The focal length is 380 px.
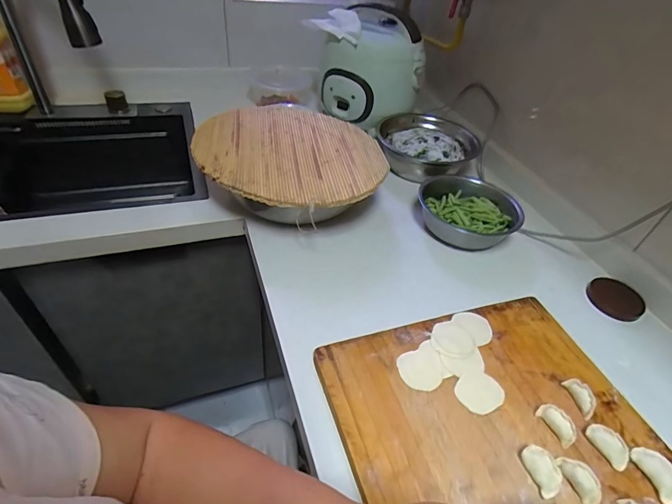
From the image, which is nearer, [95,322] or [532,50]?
[95,322]

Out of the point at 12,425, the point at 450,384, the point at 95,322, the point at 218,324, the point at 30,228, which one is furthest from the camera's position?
the point at 218,324

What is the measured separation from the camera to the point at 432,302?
0.651 meters

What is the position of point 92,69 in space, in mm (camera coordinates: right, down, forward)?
(-614, -461, 956)

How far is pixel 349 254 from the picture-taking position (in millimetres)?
661

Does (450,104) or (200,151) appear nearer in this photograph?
(200,151)

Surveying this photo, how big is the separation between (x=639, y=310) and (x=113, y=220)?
2.885ft

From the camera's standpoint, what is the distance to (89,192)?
0.992 metres

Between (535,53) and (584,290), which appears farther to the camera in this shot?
(535,53)

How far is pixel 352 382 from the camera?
451 mm

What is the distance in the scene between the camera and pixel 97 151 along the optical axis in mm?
937

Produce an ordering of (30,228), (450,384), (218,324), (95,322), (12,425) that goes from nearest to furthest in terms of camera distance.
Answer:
(12,425)
(450,384)
(30,228)
(95,322)
(218,324)

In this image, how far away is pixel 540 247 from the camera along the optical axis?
0.675m

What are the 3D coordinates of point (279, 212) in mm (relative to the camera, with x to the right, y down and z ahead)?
(-95, -67, 638)

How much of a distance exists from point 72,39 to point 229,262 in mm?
470

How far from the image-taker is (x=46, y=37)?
849mm

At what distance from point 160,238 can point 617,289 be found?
77.8 cm

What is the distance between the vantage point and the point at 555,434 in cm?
42.7

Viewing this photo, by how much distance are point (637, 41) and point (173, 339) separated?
4.668 feet

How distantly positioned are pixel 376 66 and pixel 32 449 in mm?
877

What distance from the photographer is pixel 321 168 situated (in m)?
0.641

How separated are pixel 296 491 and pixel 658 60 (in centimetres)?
137.2

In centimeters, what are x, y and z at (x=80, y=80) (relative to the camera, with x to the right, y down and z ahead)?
(-61.0, -41.0, 90.4)
